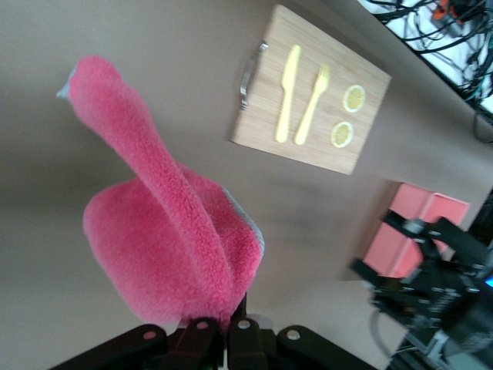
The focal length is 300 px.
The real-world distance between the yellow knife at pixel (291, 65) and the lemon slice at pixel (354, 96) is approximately 174 mm.
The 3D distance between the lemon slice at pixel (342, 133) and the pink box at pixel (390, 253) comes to 393 mm.
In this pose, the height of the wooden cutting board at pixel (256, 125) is 27 mm.
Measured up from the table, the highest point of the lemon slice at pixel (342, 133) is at 19 mm.
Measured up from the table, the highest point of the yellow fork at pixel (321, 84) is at 27 mm.
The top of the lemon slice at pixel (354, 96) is 21 mm above the table.
